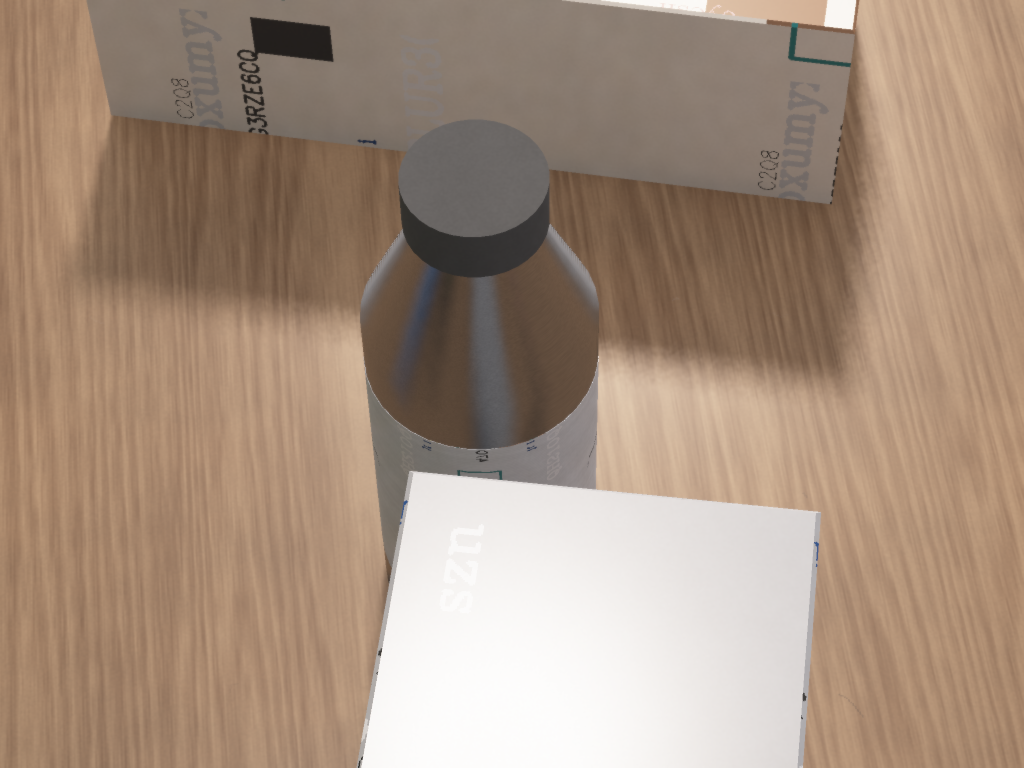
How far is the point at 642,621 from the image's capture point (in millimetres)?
382

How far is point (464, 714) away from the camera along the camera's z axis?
0.373 metres

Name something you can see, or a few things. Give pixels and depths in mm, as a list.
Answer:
- bottle [479,325]: 530 mm

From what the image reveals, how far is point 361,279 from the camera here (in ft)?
2.259

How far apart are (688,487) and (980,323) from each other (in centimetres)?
9.2

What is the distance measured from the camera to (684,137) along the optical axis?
0.687 meters

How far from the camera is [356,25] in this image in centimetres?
67.3

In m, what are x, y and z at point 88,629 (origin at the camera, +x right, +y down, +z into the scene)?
(-0.102, 0.059, 0.630)

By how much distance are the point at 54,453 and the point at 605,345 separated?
0.143 m

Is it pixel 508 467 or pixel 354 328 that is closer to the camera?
pixel 508 467

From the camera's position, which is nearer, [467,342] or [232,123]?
[467,342]

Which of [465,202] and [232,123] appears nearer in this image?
[465,202]

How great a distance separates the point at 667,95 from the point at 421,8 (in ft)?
0.221

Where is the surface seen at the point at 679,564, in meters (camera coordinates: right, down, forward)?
(0.025, 0.027, 0.387)

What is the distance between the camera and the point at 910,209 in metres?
0.699

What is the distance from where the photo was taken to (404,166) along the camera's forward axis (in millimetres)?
520

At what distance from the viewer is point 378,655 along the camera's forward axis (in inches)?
14.94

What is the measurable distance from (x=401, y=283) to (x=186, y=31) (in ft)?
0.587
